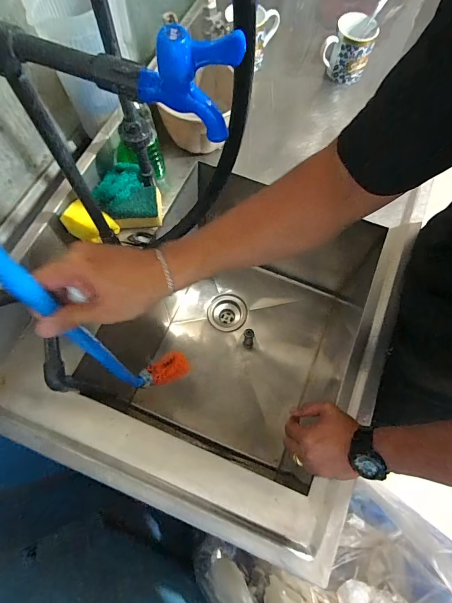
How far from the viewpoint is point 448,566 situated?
0.455m

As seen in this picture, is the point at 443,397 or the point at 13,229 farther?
the point at 13,229

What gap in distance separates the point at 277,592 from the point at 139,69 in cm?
74.6

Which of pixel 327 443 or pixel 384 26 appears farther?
pixel 384 26

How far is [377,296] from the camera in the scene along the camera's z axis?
598 millimetres

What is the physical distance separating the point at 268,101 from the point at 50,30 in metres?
0.456

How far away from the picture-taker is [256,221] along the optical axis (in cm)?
37.4

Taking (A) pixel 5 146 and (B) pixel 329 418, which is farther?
(A) pixel 5 146

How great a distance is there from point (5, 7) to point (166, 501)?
768 millimetres

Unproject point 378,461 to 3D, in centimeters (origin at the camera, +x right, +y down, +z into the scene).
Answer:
(20.7, 21.8, 42.8)

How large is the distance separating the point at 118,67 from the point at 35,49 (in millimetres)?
81

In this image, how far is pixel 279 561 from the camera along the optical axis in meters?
0.446

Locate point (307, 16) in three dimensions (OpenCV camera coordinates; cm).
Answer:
(28.7, -98.8, 119.5)

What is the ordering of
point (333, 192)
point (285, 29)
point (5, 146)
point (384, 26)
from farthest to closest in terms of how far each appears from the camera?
point (285, 29)
point (384, 26)
point (5, 146)
point (333, 192)

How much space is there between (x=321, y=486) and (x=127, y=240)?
21.47 inches

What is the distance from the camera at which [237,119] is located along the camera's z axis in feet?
1.463

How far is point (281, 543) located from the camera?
1.497ft

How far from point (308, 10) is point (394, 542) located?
1.547m

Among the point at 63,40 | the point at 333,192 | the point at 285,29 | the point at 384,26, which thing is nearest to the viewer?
the point at 333,192

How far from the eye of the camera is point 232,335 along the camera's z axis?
0.935 m

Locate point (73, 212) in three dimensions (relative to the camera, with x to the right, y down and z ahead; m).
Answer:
(-0.254, -0.146, 0.575)

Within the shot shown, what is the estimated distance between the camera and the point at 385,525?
593mm

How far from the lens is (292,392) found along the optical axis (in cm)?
88.5
